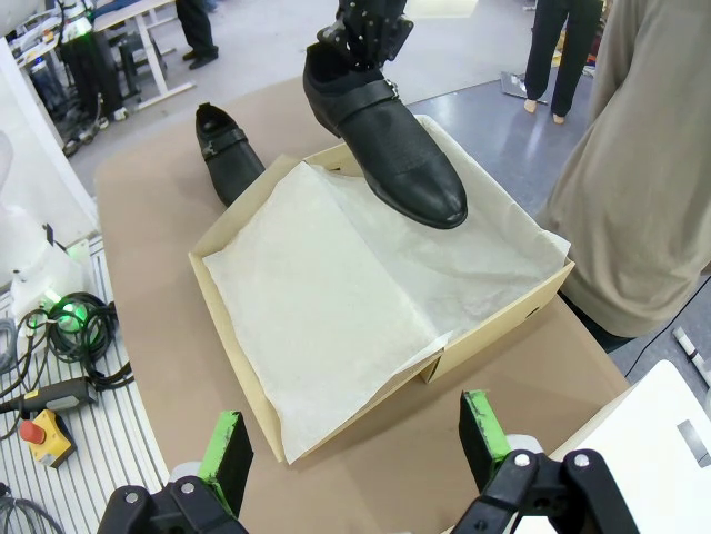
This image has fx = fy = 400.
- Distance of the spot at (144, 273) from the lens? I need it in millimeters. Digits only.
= 645
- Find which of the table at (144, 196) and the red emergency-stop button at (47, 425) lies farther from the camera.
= table
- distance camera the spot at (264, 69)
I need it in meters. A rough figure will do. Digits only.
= 2.23
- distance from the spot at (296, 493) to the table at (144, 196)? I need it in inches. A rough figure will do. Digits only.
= 25
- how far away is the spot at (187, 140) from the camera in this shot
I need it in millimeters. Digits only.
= 829
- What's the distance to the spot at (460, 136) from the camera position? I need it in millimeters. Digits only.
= 1869
